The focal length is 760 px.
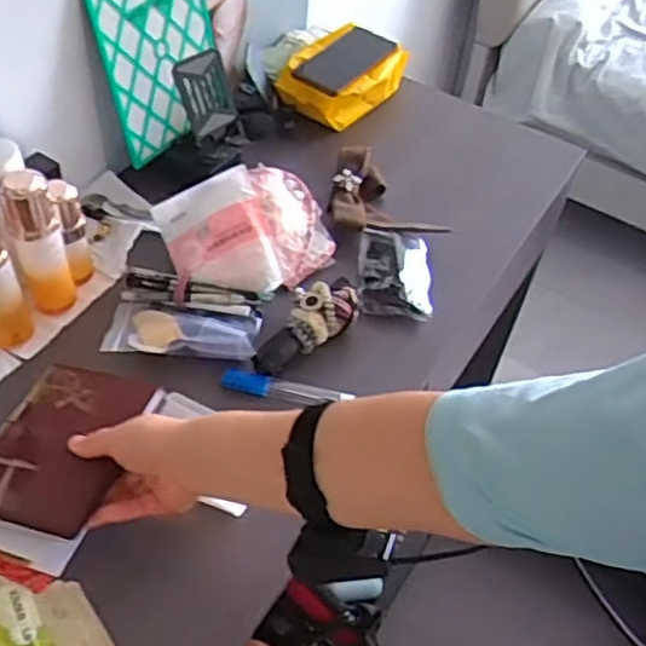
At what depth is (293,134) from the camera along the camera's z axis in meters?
1.043

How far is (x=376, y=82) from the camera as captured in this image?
1051mm

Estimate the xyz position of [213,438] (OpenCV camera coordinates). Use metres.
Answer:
(-0.078, 0.082, 0.537)

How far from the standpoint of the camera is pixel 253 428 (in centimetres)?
53.1

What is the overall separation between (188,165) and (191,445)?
48.5cm

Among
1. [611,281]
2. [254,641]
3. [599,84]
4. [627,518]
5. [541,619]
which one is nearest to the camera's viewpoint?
[627,518]

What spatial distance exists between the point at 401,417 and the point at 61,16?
1.876ft

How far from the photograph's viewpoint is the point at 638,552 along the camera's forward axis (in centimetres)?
37.6

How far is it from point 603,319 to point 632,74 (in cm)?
61.3

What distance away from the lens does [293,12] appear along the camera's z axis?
1.133 metres

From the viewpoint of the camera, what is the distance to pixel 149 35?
85.8cm

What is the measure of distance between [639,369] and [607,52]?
1.661 metres

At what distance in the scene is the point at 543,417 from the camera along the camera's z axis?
38.0cm

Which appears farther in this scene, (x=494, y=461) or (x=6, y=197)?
(x=6, y=197)

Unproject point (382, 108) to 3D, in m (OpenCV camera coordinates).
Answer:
(0.091, -0.326, 1.145)

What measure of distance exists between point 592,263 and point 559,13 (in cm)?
61.7

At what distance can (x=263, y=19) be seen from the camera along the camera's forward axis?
1105mm

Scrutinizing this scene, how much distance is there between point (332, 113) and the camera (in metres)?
1.037

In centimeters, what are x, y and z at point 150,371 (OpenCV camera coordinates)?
(-16.8, 4.8, 73.7)

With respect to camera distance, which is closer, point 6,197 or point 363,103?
point 6,197

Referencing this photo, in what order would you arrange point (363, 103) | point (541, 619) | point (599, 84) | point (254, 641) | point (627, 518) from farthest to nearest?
1. point (599, 84)
2. point (363, 103)
3. point (541, 619)
4. point (254, 641)
5. point (627, 518)

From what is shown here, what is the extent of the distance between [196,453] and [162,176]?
496 mm
